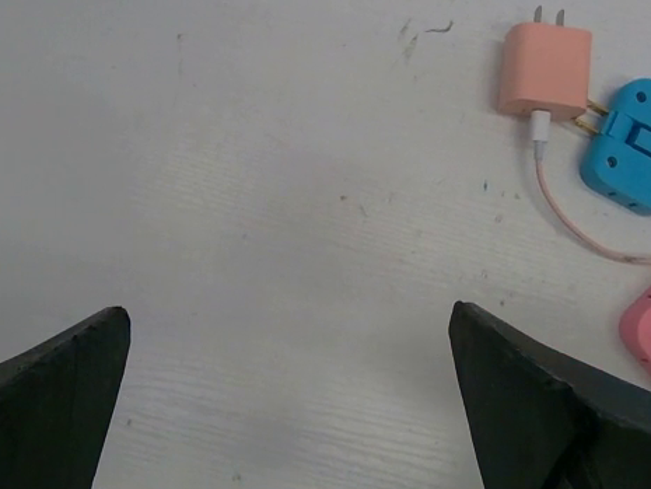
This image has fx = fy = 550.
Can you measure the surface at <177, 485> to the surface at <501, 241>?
I'd say 0.210 m.
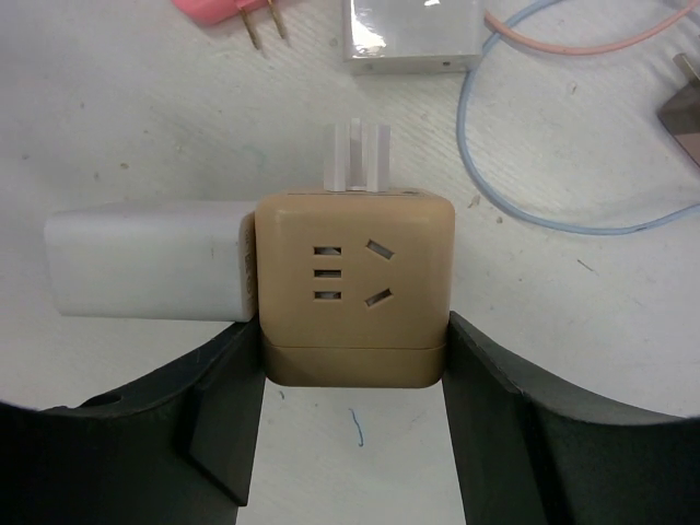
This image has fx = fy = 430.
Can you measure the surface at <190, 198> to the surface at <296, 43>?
I'd say 0.088 m.
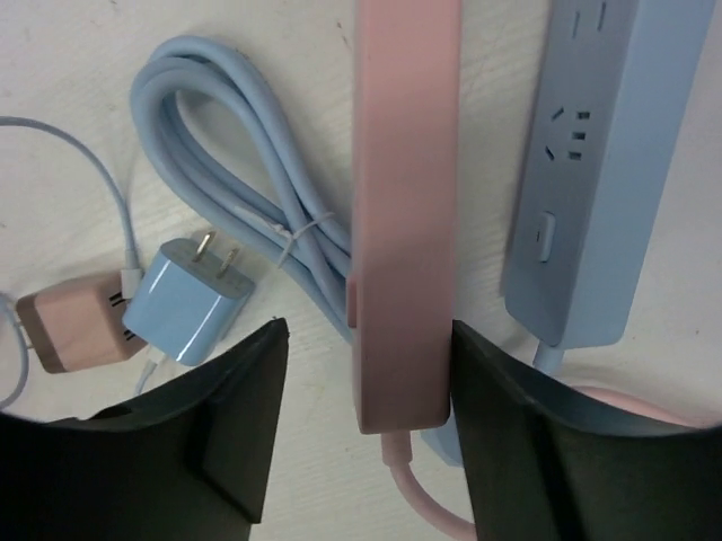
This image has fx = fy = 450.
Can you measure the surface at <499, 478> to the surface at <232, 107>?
I'd say 0.158 m.
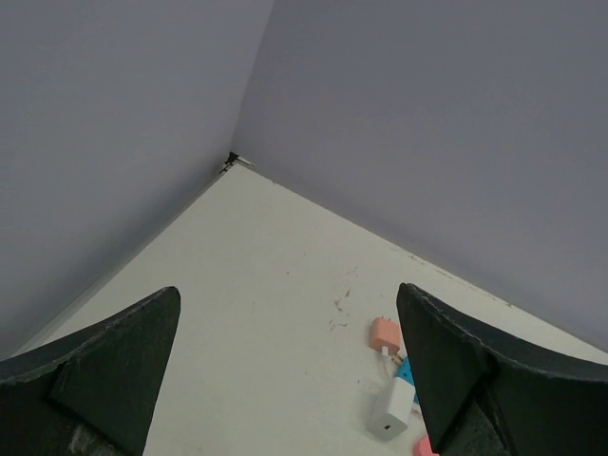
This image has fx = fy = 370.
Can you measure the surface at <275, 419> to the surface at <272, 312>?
I'd say 0.150 m.
